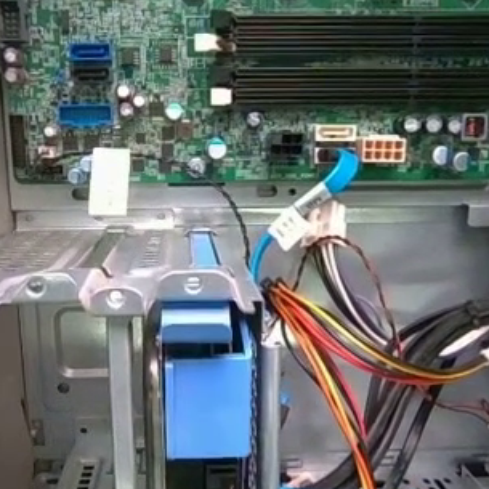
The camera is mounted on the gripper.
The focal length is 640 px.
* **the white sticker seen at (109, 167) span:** 2.4 cm
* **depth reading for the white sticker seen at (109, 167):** 22.1 cm
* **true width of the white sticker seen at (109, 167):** 1.4 cm
